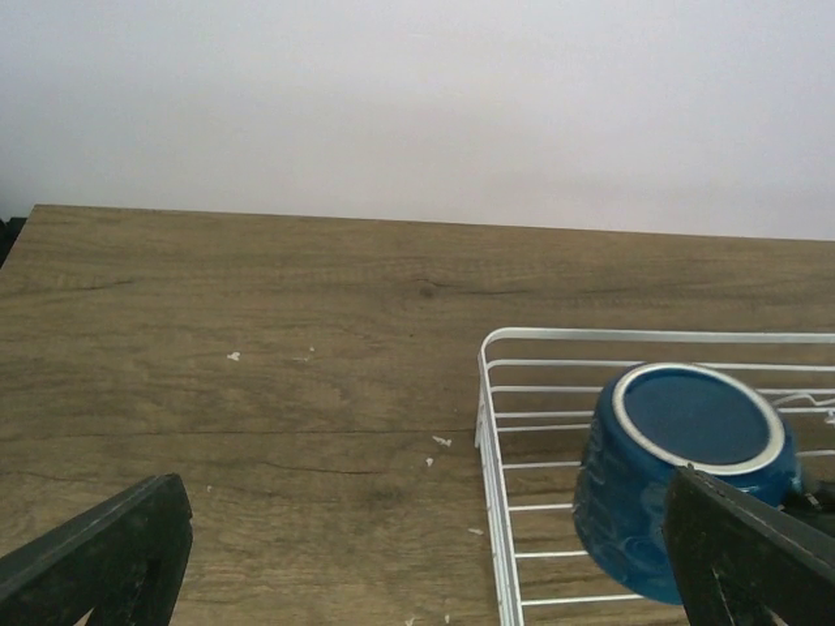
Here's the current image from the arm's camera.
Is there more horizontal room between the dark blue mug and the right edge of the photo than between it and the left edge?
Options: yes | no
no
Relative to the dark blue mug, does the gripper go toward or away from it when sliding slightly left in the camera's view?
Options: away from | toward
away from
